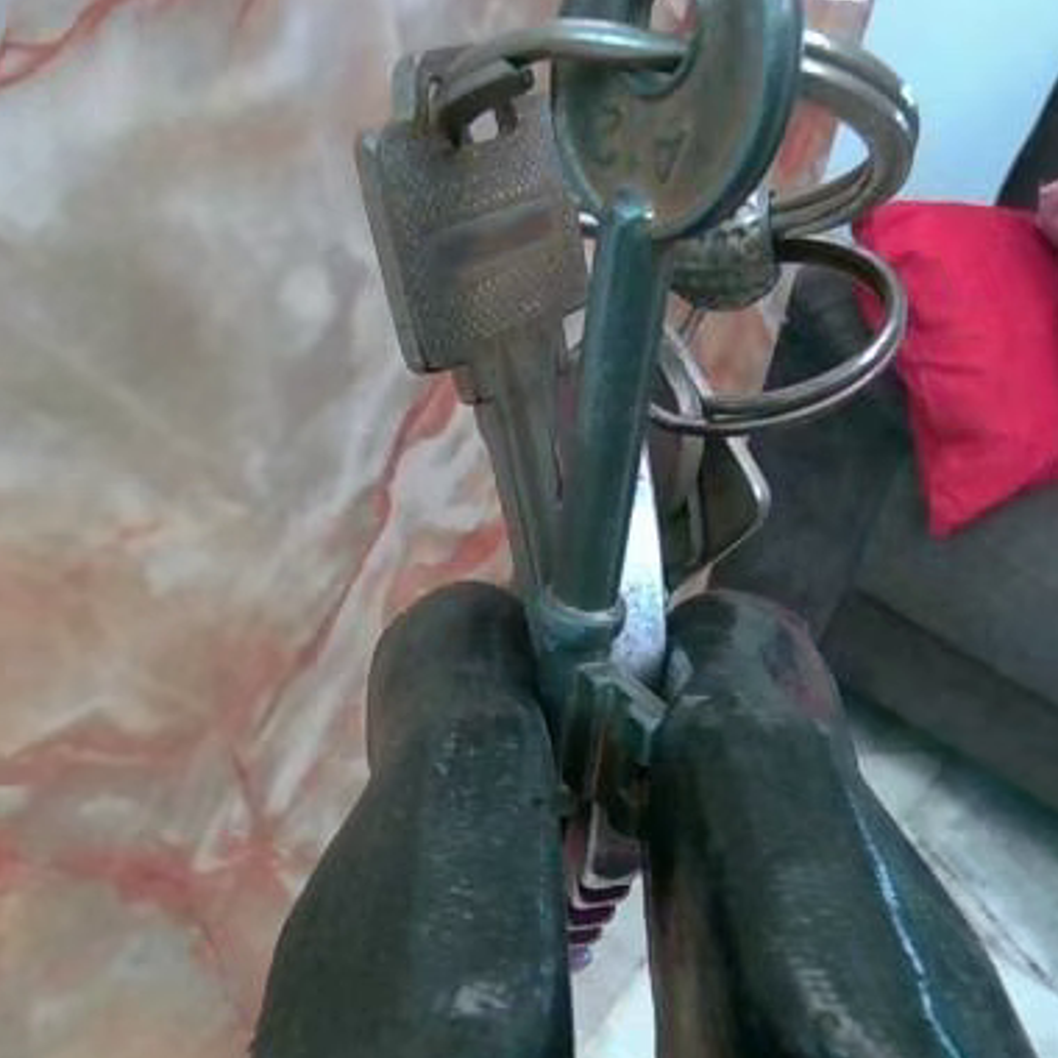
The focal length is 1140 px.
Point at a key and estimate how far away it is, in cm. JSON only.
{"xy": [474, 215], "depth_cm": 8.9}
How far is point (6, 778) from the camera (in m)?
0.387
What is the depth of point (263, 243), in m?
0.363
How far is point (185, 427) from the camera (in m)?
0.374
